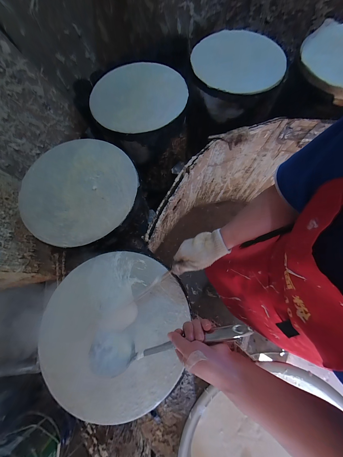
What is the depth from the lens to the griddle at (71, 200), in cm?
55.2
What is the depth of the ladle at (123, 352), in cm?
33.5
